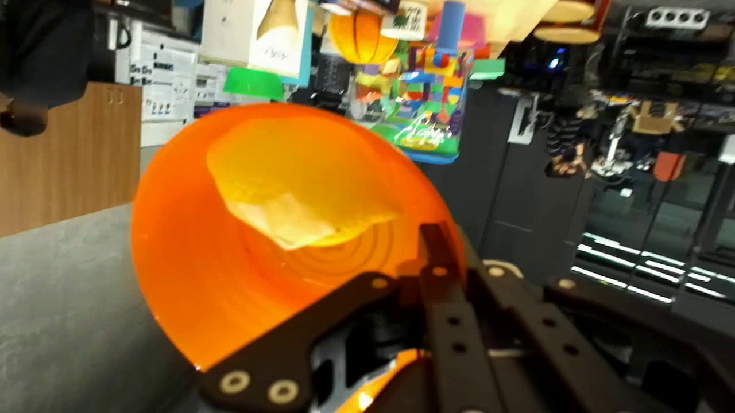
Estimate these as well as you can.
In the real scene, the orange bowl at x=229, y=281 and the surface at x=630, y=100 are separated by 16.5 feet, point to point.
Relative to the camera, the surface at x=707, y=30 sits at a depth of 10.9 feet.
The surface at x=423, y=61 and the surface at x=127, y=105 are 9.1 feet apart.
